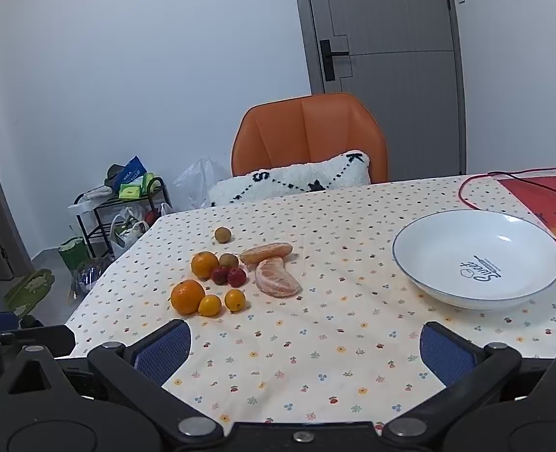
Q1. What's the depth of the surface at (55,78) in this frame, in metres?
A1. 1.99 m

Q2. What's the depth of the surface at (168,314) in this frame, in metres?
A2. 0.43 m

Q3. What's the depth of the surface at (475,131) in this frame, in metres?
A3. 1.73 m

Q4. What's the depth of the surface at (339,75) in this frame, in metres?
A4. 1.86 m

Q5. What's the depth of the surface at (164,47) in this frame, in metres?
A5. 1.89 m

